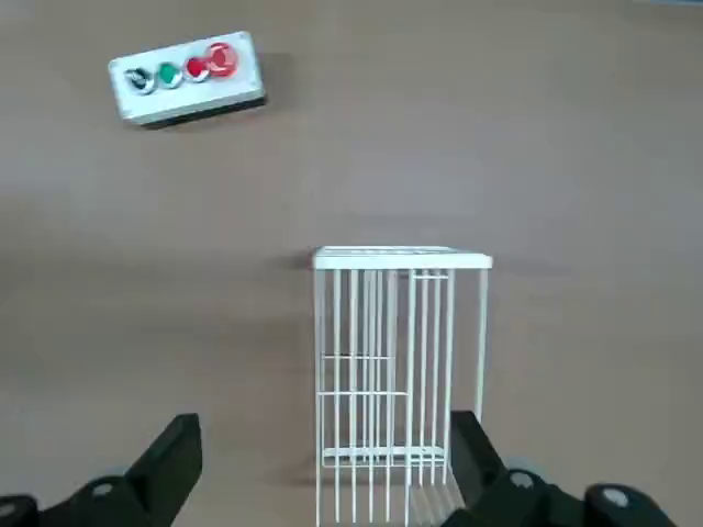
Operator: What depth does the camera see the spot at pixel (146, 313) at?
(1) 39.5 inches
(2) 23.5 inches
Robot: 2
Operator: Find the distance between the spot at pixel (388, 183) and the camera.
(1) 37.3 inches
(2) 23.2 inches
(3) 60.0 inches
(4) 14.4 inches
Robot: 2
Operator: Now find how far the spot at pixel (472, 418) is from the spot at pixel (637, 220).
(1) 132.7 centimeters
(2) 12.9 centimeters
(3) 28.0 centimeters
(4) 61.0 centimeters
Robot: 4
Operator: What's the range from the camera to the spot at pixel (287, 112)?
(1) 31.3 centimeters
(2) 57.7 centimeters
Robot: 2
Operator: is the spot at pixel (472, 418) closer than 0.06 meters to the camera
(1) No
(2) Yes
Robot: 1
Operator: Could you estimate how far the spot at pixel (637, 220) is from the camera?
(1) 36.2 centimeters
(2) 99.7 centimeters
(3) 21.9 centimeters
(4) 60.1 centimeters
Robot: 4
